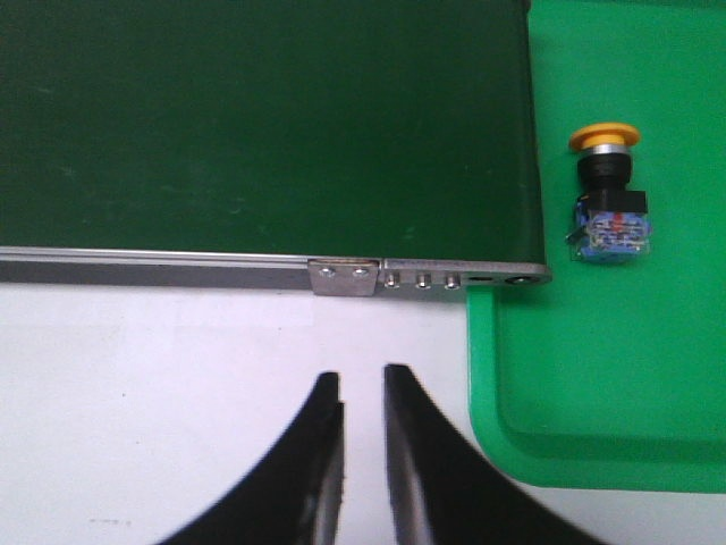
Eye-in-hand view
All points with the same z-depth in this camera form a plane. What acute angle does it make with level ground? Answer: 15 deg.
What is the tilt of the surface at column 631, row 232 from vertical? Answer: 83 deg.
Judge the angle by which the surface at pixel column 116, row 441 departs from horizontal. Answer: 0 deg.
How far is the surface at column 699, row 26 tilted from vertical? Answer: 87 deg.
